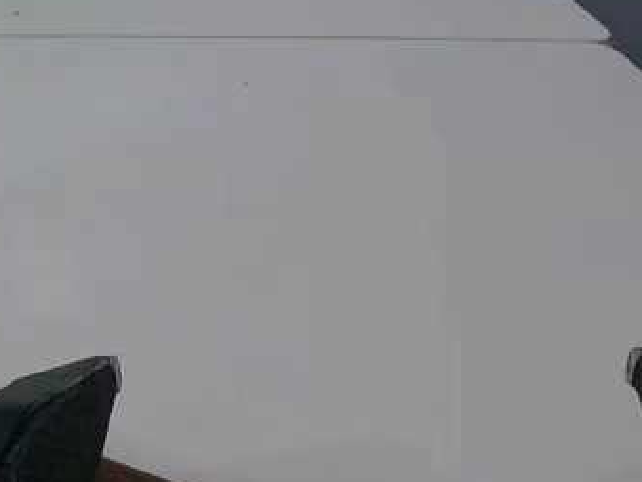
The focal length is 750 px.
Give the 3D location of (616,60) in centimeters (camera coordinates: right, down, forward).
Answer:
(13.3, -8.1, 35.1)

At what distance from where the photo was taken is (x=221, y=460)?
146 mm

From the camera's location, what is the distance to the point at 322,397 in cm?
16.2

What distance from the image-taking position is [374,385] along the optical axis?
0.167m

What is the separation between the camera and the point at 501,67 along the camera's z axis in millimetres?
322

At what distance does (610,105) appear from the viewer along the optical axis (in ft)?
1.017

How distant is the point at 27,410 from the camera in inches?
2.91

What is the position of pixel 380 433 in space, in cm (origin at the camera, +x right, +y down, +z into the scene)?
(1.2, 4.1, 15.7)

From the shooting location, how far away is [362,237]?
0.696ft

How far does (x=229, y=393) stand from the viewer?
159 millimetres

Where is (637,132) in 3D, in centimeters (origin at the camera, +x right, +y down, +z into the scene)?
(12.0, -4.1, 29.4)

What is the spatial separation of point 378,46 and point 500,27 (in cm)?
7.3

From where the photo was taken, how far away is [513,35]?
0.353 m
